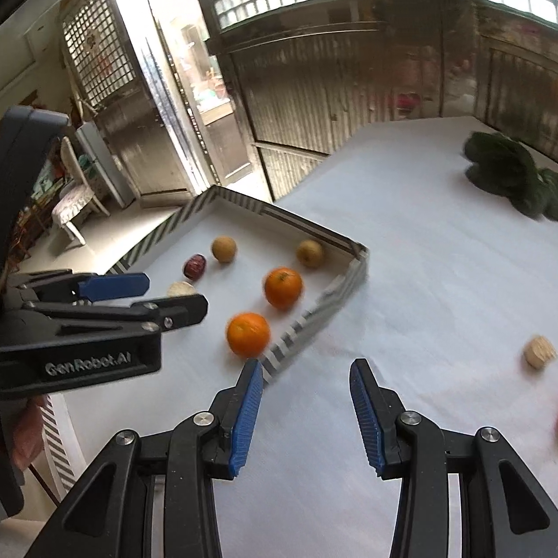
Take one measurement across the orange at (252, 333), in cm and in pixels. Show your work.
True span ≈ 3.2 cm
Edges: (227, 338), (270, 331)
Apparent span = sqrt((270 - 227)^2 + (338 - 331)^2) = 44 px
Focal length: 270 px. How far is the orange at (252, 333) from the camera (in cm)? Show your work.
Depth = focal length * true span / apparent span = 270 * 3.2 / 44 = 19.6 cm
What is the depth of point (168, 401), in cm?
19.4
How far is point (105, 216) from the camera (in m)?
2.224
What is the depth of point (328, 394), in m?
0.181
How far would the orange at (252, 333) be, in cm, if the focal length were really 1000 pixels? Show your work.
Depth = focal length * true span / apparent span = 1000 * 3.2 / 44 = 72.7 cm
